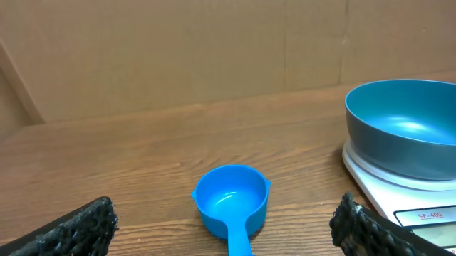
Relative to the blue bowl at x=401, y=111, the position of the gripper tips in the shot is lower.
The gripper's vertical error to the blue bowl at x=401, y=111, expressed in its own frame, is 5.7 centimetres down.
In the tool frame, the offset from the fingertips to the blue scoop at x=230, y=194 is 0.2 centimetres to the right, 14.6 centimetres down and 17.1 centimetres forward.
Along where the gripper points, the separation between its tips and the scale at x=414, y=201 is 12.3 centimetres.
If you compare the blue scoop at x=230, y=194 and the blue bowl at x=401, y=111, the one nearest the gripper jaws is the blue scoop.
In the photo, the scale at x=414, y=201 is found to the right of the gripper.
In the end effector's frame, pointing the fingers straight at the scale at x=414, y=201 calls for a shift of 20.7 centimetres to the right and 11.3 centimetres down.
